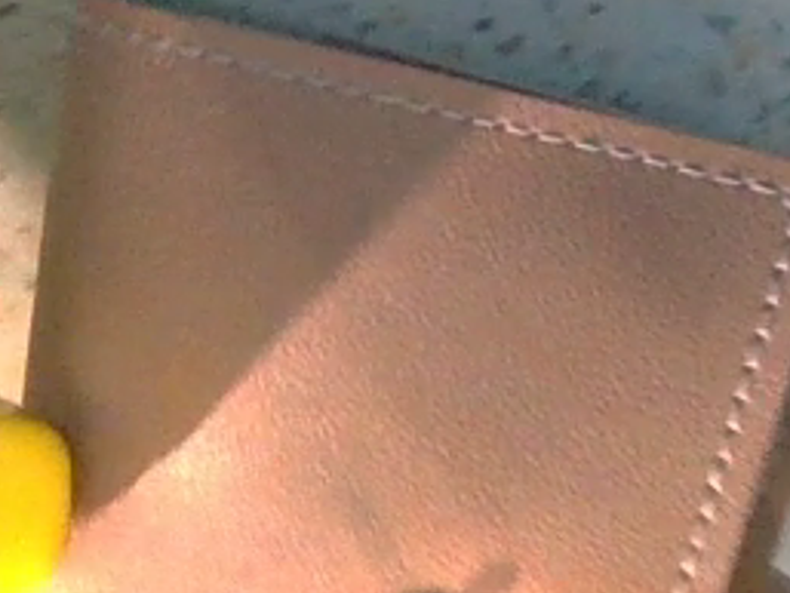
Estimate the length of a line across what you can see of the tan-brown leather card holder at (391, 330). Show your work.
Real span ≈ 7.0 cm
Edge pixels: (65, 435), (773, 546)
Span in pixels = √((773 − 65)² + (546 − 435)²) = 717 px
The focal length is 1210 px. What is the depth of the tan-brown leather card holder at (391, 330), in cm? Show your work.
Depth = focal length × real span ÷ span in pixels = 1210 × 7.0 ÷ 717 = 11.8 cm
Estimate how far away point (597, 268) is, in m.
0.105
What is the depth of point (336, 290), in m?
0.110
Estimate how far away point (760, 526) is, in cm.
10.8
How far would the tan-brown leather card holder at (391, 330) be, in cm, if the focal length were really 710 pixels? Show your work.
Depth = focal length × real span ÷ span in pixels = 710 × 7.0 ÷ 717 = 6.9 cm
